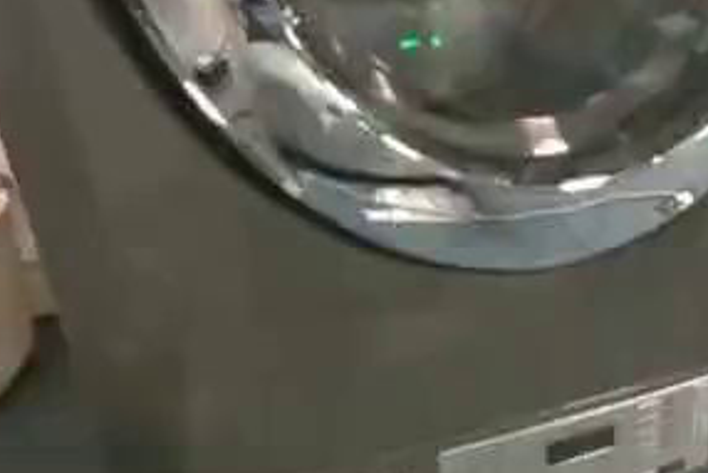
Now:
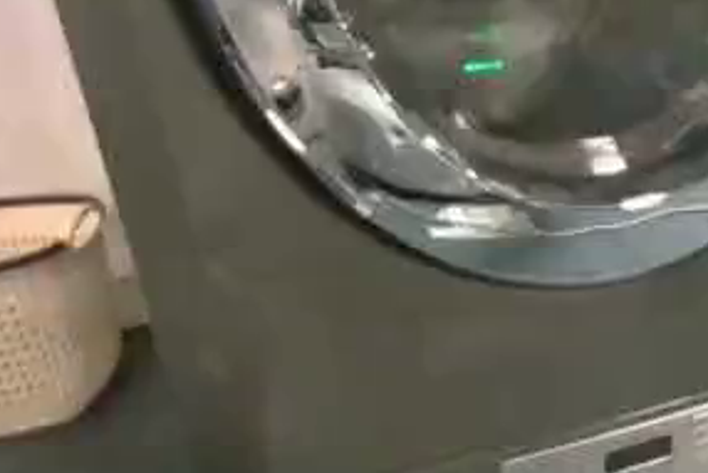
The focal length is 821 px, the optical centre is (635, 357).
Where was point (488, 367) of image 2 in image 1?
[425, 356]
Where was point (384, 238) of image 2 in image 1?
[316, 220]
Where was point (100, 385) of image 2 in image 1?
[8, 376]
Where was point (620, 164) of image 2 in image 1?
[560, 146]
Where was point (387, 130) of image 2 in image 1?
[320, 108]
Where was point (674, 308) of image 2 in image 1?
[618, 296]
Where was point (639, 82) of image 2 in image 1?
[583, 64]
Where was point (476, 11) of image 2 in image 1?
out of view
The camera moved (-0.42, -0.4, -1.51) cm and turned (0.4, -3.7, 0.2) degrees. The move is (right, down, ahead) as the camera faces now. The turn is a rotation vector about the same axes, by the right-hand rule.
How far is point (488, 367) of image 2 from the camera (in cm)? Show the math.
In image 1: (425, 356)
Lens distortion: small
With the camera's turn undone = (425, 356) rotated by (-0.4, 3.7, -0.2) degrees = (481, 362)
Shift in x = 481 − 488 = -7 px, too small to triangulate
Depth by eye ≈ 67.6 cm
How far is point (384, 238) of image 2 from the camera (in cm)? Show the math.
In image 1: (316, 220)
Lens distortion: small
With the camera's turn undone = (316, 220) rotated by (-0.4, 3.7, -0.2) degrees = (375, 230)
Shift in x = 375 − 384 = -9 px, too small to triangulate
Depth by eye ≈ 59.4 cm
